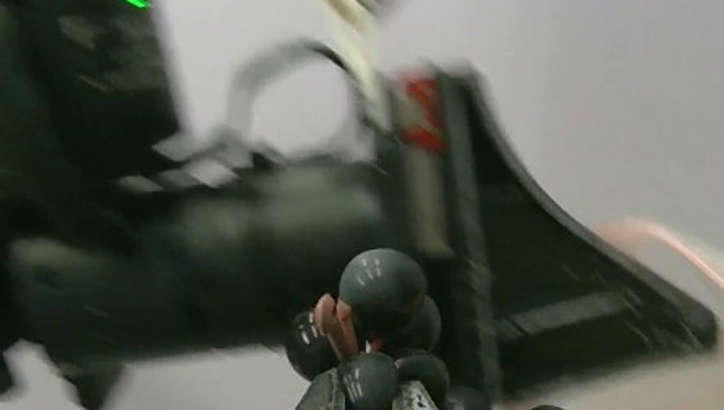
Input: Estimate depth: the point at (159,106). A rough figure will do.
Output: roughly 20 cm
Input: Can you estimate how far the point at (671,303) is from the point at (434,198)? A rough figure will do.
Output: roughly 9 cm
Input: Would you say the point at (434,198) or the point at (669,21) is farther from the camera?
Output: the point at (669,21)
Input: Compare the depth of the point at (575,31) and the point at (68,232). Which is farther?
Output: the point at (575,31)
Input: Between the point at (671,303) and the point at (42,145), which is nearer the lens?
Output: the point at (42,145)
